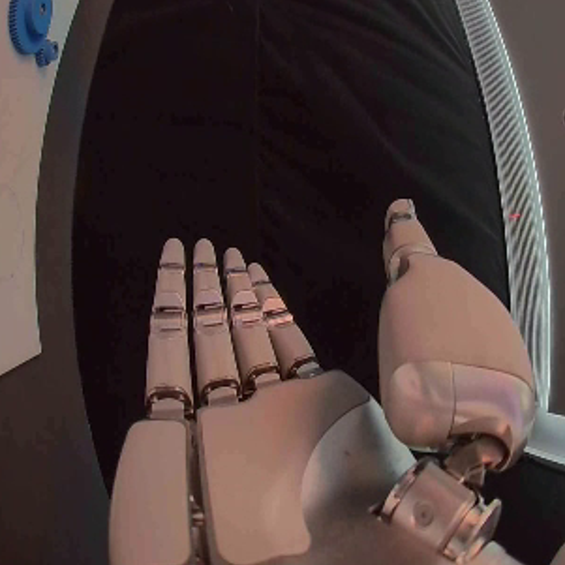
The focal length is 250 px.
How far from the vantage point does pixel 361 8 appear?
2.468 ft

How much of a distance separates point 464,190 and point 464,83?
54.7cm

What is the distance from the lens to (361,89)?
75.5cm

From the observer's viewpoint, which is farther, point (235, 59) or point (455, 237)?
point (455, 237)

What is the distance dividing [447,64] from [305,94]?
0.89 meters

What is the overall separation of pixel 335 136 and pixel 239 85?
32.4 cm

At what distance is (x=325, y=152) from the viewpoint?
28.37 inches

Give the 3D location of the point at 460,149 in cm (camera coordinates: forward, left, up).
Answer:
(90.6, -82.0, 47.6)

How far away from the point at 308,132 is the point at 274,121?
0.11 meters

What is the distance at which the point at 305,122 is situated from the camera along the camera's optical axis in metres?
0.70

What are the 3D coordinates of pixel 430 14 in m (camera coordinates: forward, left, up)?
(0.873, -0.770, 1.147)

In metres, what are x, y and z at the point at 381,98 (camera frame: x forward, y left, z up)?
(0.779, -0.359, 0.541)

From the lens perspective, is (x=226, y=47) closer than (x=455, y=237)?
Yes

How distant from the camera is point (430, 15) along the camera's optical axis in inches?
34.37

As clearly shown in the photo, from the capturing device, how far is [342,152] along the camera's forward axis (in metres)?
0.74

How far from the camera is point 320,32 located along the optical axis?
708 millimetres

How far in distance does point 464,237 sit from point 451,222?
10.5 centimetres

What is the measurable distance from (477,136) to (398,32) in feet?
1.99

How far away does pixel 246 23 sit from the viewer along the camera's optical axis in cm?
63.7

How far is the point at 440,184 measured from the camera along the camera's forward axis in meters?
0.86
